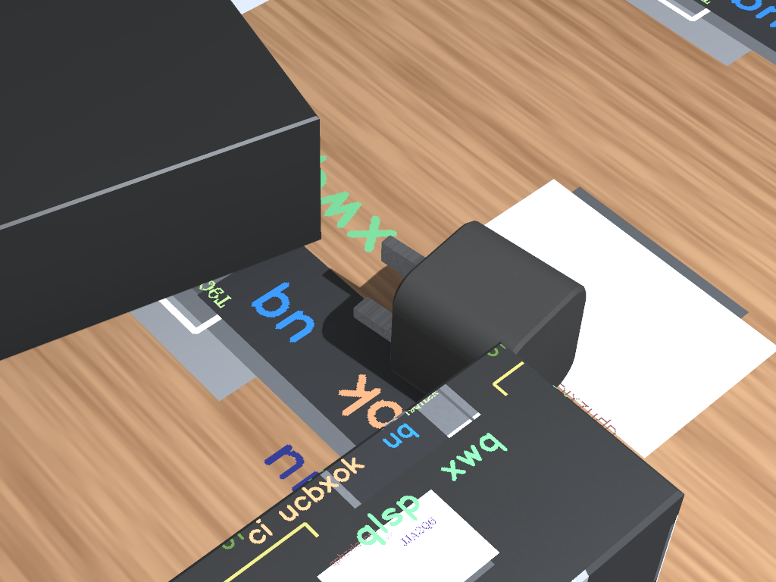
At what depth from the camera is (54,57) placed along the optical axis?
1.493 feet

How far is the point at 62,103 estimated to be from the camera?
44.2cm

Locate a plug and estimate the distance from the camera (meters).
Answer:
(475, 308), 0.408 meters

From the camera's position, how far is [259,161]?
44.1 cm

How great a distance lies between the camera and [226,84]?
0.449 meters

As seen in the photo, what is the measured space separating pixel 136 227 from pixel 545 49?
0.186 m

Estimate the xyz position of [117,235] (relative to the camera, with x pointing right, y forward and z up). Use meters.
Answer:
(-0.078, 0.433, 0.016)

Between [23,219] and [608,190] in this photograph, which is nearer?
[23,219]

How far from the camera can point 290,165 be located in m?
0.449

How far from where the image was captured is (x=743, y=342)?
45.8 cm

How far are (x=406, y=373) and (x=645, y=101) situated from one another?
157 mm

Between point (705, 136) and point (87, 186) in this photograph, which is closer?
point (87, 186)

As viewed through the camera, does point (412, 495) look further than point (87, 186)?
No

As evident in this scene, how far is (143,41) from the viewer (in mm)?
461

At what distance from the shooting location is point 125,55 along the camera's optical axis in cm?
45.7

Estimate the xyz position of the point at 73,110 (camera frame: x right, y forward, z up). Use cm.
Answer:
(-9.3, 44.0, 5.3)

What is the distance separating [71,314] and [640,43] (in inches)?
9.28
